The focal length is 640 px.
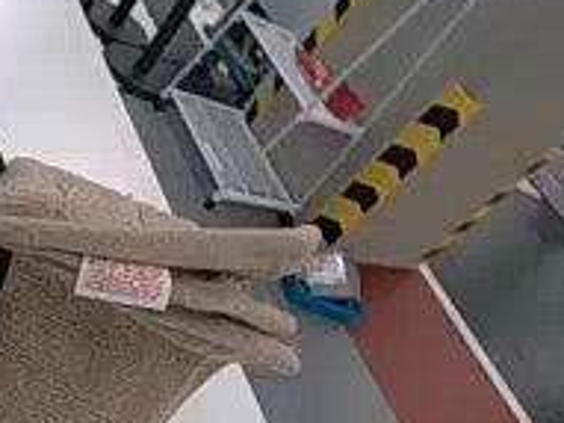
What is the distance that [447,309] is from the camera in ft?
9.721

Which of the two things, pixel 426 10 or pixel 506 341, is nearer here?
pixel 426 10

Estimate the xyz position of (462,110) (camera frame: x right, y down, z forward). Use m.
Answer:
(0.569, -0.320, 2.100)

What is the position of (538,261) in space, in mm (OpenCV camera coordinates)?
(1739, 344, 4522)

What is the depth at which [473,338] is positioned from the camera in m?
2.936

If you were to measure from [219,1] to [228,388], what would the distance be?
3.301 m

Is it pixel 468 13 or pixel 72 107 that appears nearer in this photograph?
pixel 72 107

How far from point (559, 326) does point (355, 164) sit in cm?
219.5

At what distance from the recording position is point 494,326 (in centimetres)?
319.3

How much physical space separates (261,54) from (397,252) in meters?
1.030

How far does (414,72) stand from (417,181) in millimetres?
392

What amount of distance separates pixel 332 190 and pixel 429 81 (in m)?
0.515

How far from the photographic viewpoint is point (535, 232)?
5.017 metres

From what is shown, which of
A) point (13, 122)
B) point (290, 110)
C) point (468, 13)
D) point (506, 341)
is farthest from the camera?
point (506, 341)

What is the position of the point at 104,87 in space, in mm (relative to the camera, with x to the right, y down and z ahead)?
(-176, -123, 622)

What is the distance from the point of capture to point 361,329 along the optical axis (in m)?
2.326

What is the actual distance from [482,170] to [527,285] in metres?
1.732

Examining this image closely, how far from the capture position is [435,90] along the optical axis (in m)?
2.154

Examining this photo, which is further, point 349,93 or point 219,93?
point 219,93

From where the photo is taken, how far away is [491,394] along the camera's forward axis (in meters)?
2.662

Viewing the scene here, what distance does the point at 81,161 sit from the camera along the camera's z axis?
1.690 feet

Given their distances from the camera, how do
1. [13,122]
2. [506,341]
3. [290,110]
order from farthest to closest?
[506,341] > [290,110] > [13,122]

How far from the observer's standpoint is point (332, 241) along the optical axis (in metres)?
2.416
